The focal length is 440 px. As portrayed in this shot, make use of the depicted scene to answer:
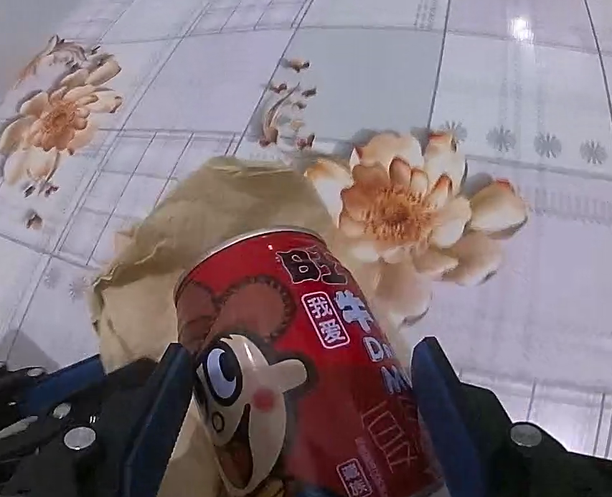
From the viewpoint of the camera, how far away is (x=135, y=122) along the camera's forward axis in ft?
0.921

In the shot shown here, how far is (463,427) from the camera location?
0.269ft

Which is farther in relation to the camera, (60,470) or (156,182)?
(156,182)

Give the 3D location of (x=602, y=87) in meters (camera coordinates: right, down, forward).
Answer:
(0.169, -0.091, 0.198)

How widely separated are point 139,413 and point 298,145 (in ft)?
0.568

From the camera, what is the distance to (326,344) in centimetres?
11.7

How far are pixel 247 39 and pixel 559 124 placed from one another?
21.5 cm

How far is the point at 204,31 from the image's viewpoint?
0.313 m

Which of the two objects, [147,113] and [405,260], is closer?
[405,260]

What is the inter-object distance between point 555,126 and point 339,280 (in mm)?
153

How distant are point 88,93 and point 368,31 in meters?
0.225

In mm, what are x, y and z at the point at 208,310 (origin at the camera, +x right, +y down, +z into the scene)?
(-29, 19, 129)

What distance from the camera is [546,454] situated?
70mm

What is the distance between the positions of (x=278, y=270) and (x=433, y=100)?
0.149 metres

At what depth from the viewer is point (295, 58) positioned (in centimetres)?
26.7

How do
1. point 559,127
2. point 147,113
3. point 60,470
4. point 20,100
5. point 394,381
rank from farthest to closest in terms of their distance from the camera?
point 20,100, point 147,113, point 559,127, point 394,381, point 60,470

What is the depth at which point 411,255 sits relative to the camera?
0.615ft

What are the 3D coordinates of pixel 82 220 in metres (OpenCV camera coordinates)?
(-0.139, -0.017, 0.251)

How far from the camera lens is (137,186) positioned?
25.1 cm

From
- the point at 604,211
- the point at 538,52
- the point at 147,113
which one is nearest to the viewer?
the point at 604,211

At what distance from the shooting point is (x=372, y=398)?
110mm

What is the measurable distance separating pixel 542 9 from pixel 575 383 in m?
0.241

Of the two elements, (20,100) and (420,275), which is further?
(20,100)
